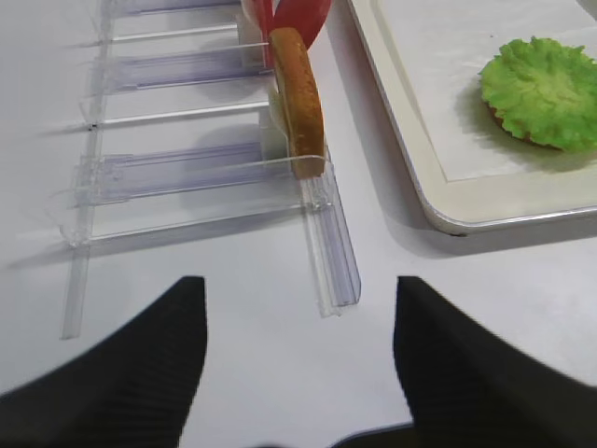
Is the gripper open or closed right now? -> The gripper is open.
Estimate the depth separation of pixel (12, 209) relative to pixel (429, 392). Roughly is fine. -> approx. 236 millimetres
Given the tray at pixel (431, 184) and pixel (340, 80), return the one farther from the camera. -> pixel (340, 80)
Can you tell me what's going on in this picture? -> A clear plastic rack holding an orange-brown piece and some red pieces stands on a pale surface, beside a light-coloured tray with a crinkly green leaf-like item on it, with dark blurry gripper fingers in the foreground.
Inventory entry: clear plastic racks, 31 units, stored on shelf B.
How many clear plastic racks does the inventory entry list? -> The entry lists 31 units.
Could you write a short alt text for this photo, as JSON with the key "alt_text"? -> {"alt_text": "A clear rack with upright coloured pieces next to a tray holding a ruffled green item, seen from a gripper's camera"}
